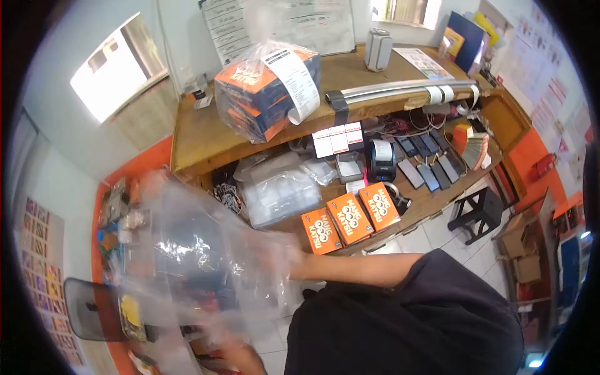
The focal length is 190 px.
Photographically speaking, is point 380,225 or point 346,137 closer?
point 380,225

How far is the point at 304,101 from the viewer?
41.9cm

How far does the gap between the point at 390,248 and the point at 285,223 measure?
1.174 meters

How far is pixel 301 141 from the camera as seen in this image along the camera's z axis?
2.727 feet

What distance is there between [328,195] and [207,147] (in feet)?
1.781

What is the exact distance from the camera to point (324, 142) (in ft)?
2.790

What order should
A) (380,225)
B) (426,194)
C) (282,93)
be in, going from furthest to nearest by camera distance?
(426,194) → (380,225) → (282,93)

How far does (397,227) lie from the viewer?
73.9 centimetres

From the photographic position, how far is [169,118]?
0.744 m

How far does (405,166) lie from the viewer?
2.852 ft

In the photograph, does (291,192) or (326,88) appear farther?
(291,192)

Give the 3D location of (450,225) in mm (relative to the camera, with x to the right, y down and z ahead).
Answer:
(1363, 348, 1382)

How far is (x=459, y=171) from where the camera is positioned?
83.1cm

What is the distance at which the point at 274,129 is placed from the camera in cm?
47.3

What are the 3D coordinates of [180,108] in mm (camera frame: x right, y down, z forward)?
(-507, -324, 610)

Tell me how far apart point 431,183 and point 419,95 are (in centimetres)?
45.8

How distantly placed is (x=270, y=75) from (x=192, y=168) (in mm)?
345

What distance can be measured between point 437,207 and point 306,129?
74.7cm

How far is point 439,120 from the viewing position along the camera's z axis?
0.910m

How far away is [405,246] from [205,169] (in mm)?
1632

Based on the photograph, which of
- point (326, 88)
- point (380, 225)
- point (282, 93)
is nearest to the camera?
point (282, 93)

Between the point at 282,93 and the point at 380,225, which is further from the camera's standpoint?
the point at 380,225

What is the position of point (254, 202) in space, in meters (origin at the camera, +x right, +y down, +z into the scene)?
(-0.224, 0.066, 0.844)
